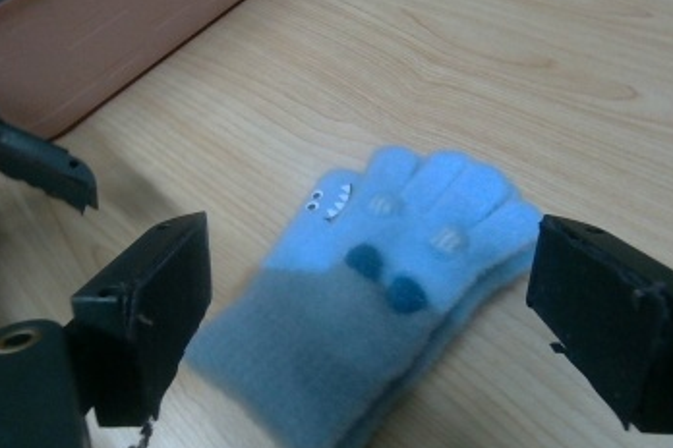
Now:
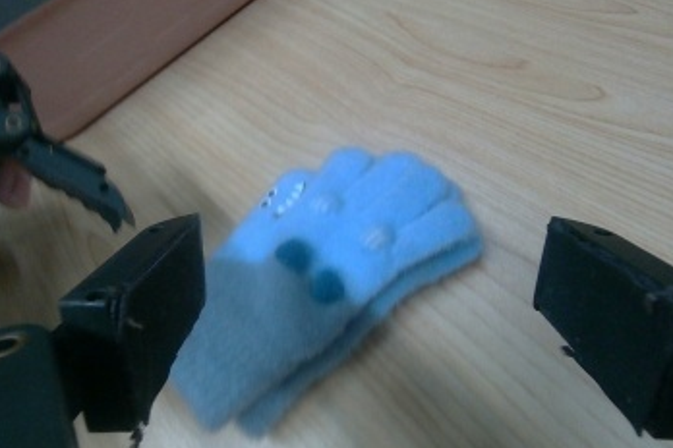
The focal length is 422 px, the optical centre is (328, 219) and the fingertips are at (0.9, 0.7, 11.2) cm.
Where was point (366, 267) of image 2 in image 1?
[444, 271]
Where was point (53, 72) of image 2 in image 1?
[42, 61]
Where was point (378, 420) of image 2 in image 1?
[466, 435]
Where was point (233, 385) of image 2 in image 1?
[331, 411]
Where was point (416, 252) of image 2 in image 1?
[495, 253]
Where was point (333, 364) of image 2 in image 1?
[416, 378]
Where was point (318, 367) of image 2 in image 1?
[403, 384]
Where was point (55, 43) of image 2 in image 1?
[46, 28]
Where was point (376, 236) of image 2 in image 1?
[450, 238]
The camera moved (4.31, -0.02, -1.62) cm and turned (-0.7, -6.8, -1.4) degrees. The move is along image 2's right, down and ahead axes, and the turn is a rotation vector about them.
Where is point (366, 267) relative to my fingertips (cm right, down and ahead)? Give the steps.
In image 1: (444, 271)
Lens distortion: small
Without the rotation = (444, 271) rotated by (0.7, 6.8, 1.4) degrees = (498, 271)
Parallax in x = 498 − 366 = 132 px
Pixels from centre = 498 − 328 = 170 px
Depth = (focal length × move right − pixels from centre × move ahead) ÷ parallax = (422 × 4.31 − 170 × (-1.62)) ÷ 132 = (1818.82 − (-275.4)) ÷ 132 = 2094.22 ÷ 132 = 15.9 cm
Right of the camera = (x − centre x) × depth ÷ focal length = (366 − 328) × 15.9 ÷ 422 = 1.4 cm
Down from the camera = (y − centre y) × depth ÷ focal length = (267 − 219) × 15.9 ÷ 422 = 1.8 cm
Offset = (right, down, depth) − fingertips = (1.4, 1.8, 15.9) − (0.9, 0.7, 11.2) = (0.5, 1.1, 4.7) cm
Would the fingertips close on that exact spot? no
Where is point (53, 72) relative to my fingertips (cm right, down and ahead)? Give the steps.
In image 1: (42, 61)
Lens distortion: small
Without the rotation = (42, 61) rotated by (0.7, 6.8, 1.4) degrees = (112, 60)
Parallax in x = 112 − 53 = 59 px
Pixels from centre = 112 − 328 = -216 px
Depth = (focal length × move right − pixels from centre × move ahead) ÷ parallax = (422 × 4.31 − (-216) × (-1.62)) ÷ 59 = (1818.82 − 349.92) ÷ 59 = 1468.9 ÷ 59 = 24.9 cm
Right of the camera ≈ -16.4 cm
Down from the camera ≈ -8.8 cm
Offset = (right, down, depth) − fingertips = (-16.4, -8.8, 24.9) − (0.9, 0.7, 11.2) = (-17.3, -9.5, 13.7) cm
Would the fingertips close on that exact spot? no
